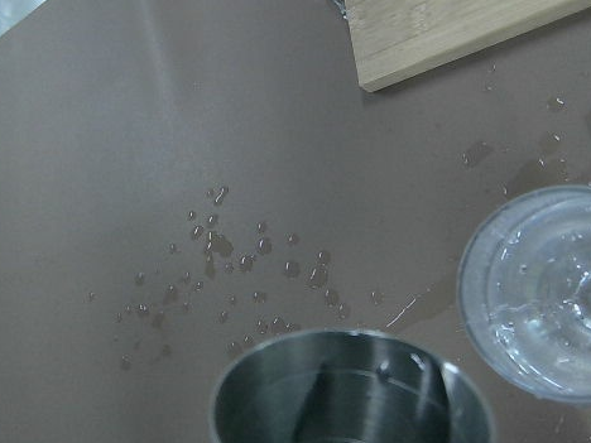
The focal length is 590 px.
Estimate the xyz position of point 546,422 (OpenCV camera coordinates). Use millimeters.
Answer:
(147, 118, 347)

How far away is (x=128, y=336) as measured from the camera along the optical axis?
21.77 inches

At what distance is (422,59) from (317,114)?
0.318ft

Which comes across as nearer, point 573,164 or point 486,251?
point 486,251

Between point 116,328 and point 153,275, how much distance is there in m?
0.068

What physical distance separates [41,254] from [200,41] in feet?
0.980

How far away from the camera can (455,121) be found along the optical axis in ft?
1.318

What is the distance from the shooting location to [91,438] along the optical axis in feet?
1.842

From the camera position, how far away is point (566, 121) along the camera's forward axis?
14.26 inches

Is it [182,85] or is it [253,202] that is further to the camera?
[182,85]

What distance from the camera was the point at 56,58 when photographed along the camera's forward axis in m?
0.679

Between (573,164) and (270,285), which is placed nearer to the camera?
(573,164)

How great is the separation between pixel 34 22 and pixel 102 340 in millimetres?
412

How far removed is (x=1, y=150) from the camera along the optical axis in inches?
28.36

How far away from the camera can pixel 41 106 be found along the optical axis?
2.247 feet

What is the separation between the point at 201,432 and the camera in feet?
1.602

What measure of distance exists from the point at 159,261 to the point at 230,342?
112mm

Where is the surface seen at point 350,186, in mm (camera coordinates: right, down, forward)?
(41, -27, 440)

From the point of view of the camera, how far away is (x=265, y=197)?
0.484m

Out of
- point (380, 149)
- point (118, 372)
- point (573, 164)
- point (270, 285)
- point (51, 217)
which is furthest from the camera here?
point (51, 217)

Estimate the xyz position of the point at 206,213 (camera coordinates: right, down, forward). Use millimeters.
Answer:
(-79, -7, 518)

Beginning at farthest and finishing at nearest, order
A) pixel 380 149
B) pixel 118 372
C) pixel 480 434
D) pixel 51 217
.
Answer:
pixel 51 217 > pixel 118 372 > pixel 380 149 > pixel 480 434

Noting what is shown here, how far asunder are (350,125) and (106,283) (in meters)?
0.296
